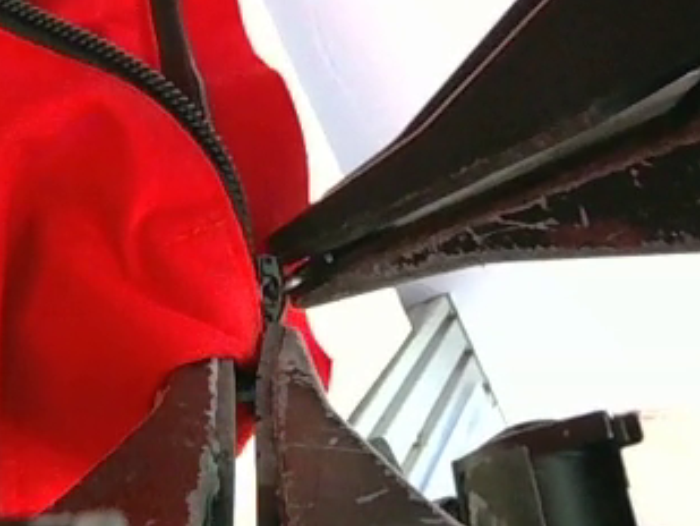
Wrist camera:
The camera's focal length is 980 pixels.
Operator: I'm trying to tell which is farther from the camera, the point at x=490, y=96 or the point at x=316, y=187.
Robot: point at x=316, y=187
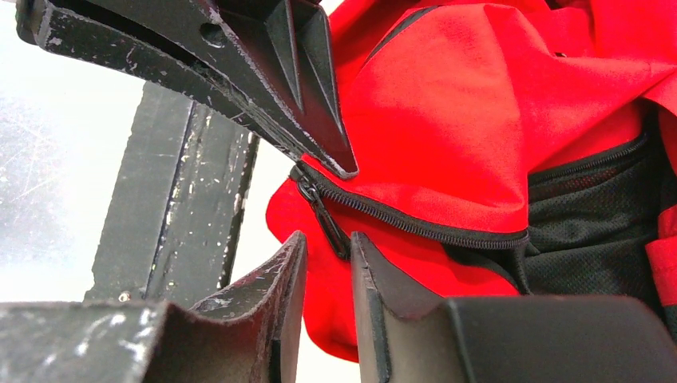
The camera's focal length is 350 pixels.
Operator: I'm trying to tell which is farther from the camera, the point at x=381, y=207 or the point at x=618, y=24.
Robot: point at x=618, y=24
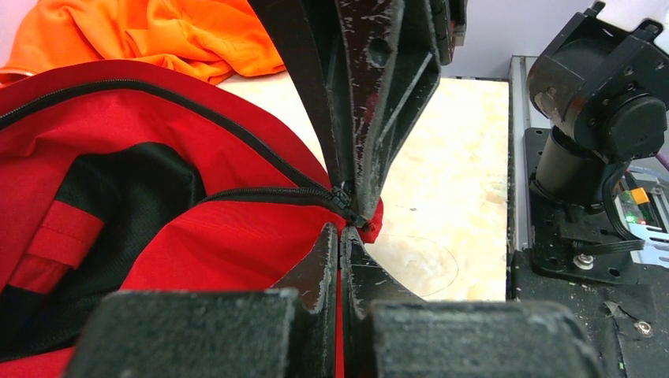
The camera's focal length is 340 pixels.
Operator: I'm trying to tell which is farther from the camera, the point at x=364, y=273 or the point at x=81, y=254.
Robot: point at x=81, y=254
